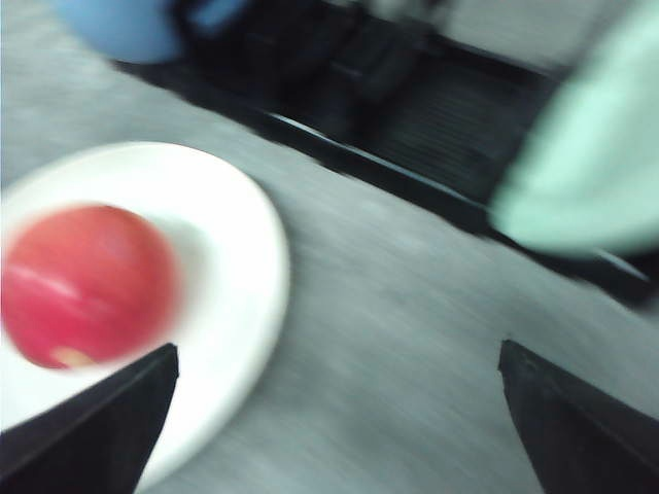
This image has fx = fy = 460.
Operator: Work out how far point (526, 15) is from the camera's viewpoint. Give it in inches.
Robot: 13.1 in
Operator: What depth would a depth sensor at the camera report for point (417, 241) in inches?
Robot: 10.1 in
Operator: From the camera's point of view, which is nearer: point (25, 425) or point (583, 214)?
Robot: point (25, 425)
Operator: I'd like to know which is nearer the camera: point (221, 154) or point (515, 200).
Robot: point (515, 200)
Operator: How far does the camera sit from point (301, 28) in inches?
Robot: 12.5 in
